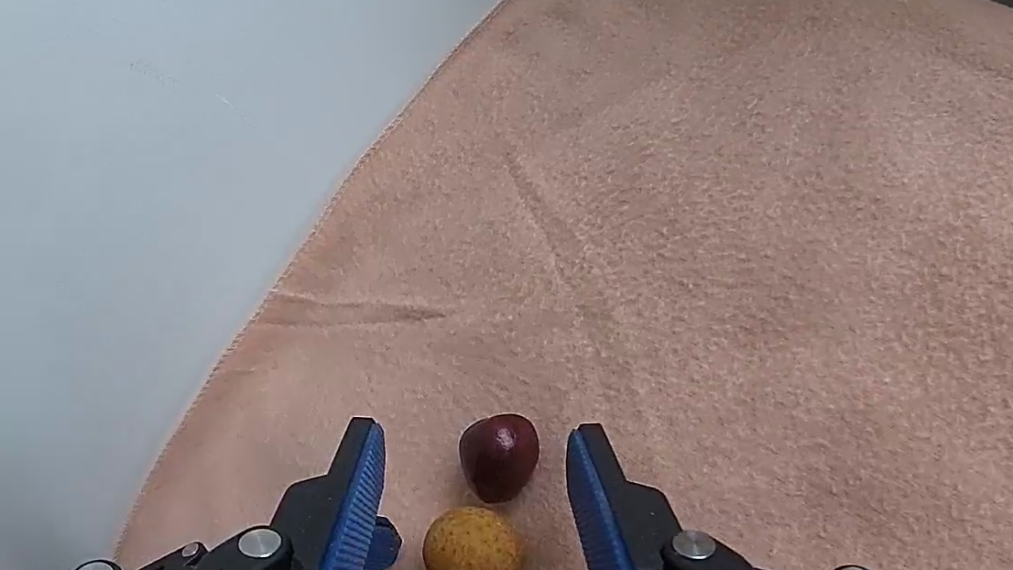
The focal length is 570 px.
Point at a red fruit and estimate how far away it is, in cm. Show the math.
Location: (499, 455)
Opposite edges: (462, 468), (539, 448)
Size in pixels = sqrt((539 - 462)^2 + (468 - 448)^2) = 80 px
True size: about 2.1 cm
Distance = focal length * true size / size in pixels = 570 * 2.1 / 80 = 15.0 cm
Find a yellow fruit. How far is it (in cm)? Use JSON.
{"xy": [472, 552], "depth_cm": 12.7}
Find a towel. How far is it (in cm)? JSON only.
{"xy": [832, 266], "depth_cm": 12.2}
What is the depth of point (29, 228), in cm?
16.2
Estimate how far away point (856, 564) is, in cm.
9.1
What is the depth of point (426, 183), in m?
0.224
